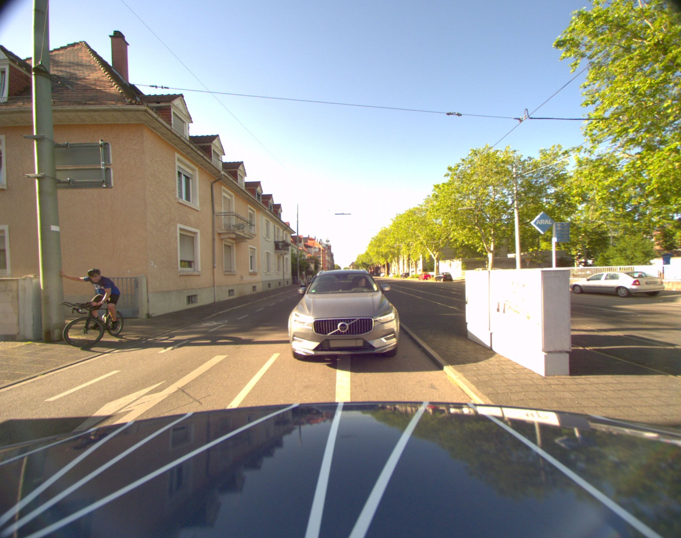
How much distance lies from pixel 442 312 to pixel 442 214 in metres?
22.3

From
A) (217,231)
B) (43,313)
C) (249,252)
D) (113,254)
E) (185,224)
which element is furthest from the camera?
(249,252)

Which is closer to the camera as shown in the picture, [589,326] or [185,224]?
[589,326]

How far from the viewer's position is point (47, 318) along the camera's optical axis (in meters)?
5.80

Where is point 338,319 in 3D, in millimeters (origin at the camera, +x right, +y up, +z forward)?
(-34, -798, 3938)

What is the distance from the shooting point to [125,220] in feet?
30.5

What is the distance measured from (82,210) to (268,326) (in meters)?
8.14

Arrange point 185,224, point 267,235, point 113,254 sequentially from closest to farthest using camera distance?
point 113,254 → point 185,224 → point 267,235

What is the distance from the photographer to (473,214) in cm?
3310

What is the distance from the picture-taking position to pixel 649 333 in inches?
227

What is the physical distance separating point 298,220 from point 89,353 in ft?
113

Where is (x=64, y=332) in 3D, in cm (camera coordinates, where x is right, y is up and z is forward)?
(-601, -138, 544)

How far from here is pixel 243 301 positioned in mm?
15398

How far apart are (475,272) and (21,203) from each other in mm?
42446

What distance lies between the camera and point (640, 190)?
13.0 meters

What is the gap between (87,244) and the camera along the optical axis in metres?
9.27

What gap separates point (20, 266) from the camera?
366 inches

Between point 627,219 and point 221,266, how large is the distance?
56.3m

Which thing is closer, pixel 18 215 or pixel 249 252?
pixel 18 215

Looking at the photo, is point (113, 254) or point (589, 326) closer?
point (589, 326)

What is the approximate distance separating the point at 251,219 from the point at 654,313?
72.7ft

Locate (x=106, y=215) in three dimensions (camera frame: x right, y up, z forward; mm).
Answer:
(-8572, 1937, 9280)

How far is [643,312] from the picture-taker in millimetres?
8445
